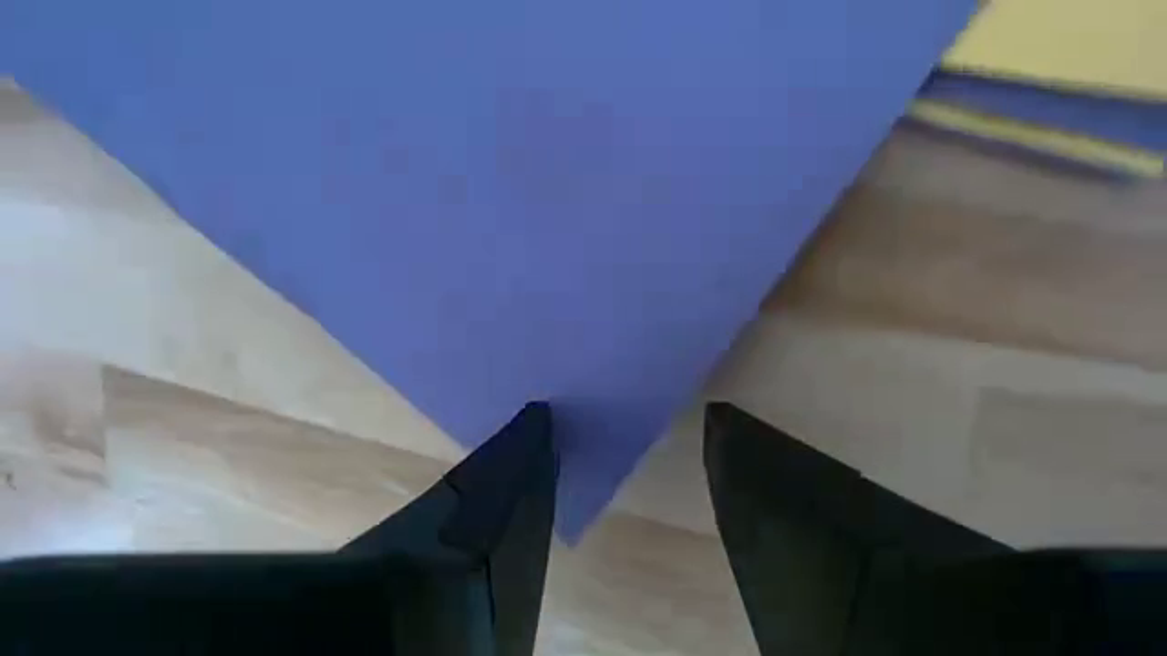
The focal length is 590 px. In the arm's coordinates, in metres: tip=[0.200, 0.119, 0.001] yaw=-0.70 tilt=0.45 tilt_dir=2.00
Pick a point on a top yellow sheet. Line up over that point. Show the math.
Top yellow sheet: pixel (1084, 46)
Where the gripper would land: (656, 415)
Gap right in the picture: about 0.062 m
Gap up in the picture: about 0.063 m
Picture right, in the arm's axes = (cos(yaw), sin(yaw)) = (cos(-0.70), sin(-0.70)) = (0.765, -0.644)
Picture up, in the arm's axes = (-sin(yaw), cos(yaw)) = (0.644, 0.765)
Move = gap right * picture right + gap up * picture up = 0.062 * (0.765, -0.644) + 0.063 * (0.644, 0.765) = (0.088, 0.008) m
New position = tip + move = (0.200, 0.119) + (0.088, 0.008) = (0.288, 0.127) m
Length of the move = sqrt(0.088^2 + 0.008^2) = 0.088 m
Lined up to begin with (within 0.02 m)? 0.088 >= 0.02, so no
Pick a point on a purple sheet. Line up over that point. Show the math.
Purple sheet: pixel (524, 181)
Where the gripper would land: (656, 415)
Gap right in the picture: about -0.029 m
Gap up in the picture: about 0.046 m
Picture right, in the arm's axes = (cos(yaw), sin(yaw)) = (cos(-0.70), sin(-0.70)) = (0.765, -0.644)
Picture up, in the arm's axes = (-sin(yaw), cos(yaw)) = (0.644, 0.765)
Move = gap right * picture right + gap up * picture up = -0.029 * (0.765, -0.644) + 0.046 * (0.644, 0.765) = (0.007, 0.054) m
New position = tip + move = (0.200, 0.119) + (0.007, 0.054) = (0.207, 0.173) m
Length of the move = sqrt(0.007^2 + 0.054^2) = 0.054 m
Lined up to begin with (within 0.02 m)? 0.054 >= 0.02, so no
